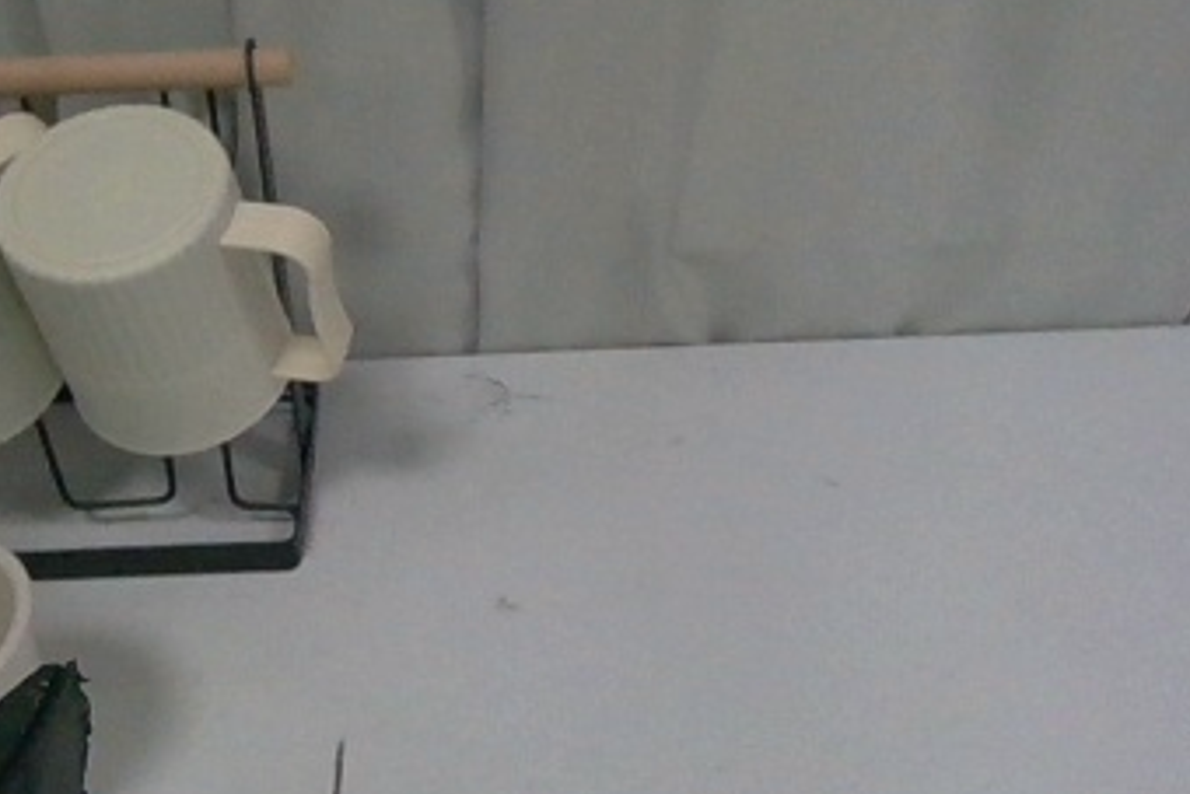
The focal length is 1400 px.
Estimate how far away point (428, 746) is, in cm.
43.9
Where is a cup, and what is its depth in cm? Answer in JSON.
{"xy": [138, 253], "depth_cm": 41.3}
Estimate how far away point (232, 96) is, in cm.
49.3
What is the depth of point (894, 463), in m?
0.561
